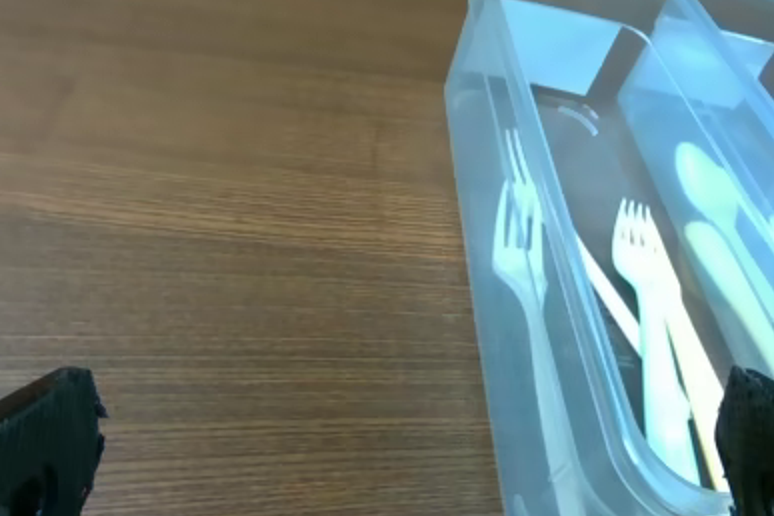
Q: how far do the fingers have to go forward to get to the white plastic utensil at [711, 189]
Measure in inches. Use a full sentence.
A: Looking down the gripper's axis, the fingertips are behind the white plastic utensil at [711, 189] by 11 inches.
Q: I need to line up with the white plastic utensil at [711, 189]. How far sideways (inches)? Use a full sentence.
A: Compared with the fingertips, the white plastic utensil at [711, 189] sits off to the side by 7 inches right.
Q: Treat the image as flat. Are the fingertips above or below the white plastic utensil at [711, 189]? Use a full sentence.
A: In the image, the fingertips are below the white plastic utensil at [711, 189].
